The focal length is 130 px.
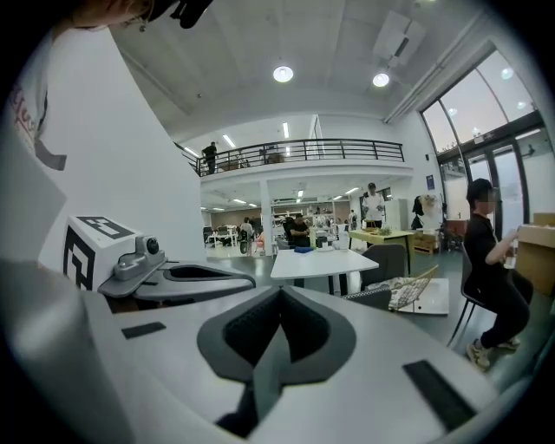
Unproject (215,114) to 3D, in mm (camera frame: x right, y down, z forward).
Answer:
(-2359, -3939, 3649)

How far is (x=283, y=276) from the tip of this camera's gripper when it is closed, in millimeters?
660

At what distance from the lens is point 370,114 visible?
337.8 cm

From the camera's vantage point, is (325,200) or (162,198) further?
(325,200)

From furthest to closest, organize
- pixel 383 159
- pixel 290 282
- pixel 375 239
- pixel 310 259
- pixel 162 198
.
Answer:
1. pixel 383 159
2. pixel 290 282
3. pixel 375 239
4. pixel 162 198
5. pixel 310 259

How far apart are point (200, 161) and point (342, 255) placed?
5181 millimetres

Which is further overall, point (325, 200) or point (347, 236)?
point (325, 200)

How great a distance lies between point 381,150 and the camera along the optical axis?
11.517ft

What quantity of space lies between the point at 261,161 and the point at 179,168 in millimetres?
2830

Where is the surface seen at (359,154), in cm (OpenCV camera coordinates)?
(253.4, -217.5, 355.6)

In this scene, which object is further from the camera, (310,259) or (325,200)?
(325,200)

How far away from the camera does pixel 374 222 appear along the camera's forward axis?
2166 mm

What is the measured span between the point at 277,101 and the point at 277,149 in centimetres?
170.3

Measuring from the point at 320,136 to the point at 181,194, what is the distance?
451.5 centimetres

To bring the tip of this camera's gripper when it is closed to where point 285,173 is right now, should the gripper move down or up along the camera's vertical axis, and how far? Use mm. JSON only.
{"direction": "up", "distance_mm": 1475}

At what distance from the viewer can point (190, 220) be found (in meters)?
1.876

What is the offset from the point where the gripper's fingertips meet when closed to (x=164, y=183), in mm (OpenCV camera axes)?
(-1496, -559, 1220)

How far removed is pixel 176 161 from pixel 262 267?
8.649 ft

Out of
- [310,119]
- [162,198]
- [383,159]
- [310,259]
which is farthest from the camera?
[310,119]

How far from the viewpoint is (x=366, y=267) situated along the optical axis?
683 millimetres

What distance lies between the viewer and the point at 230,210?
7.060 meters

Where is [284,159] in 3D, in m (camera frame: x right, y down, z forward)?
(0.112, -2.013, 3.974)

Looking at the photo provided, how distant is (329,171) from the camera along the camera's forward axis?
352.5 cm

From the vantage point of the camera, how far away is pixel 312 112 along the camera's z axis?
11.863 ft

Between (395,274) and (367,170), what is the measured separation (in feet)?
12.102

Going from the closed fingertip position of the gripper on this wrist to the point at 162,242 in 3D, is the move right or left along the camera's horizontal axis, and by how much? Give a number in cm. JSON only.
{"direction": "left", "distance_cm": 142.1}

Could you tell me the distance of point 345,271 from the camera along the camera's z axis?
0.690 m
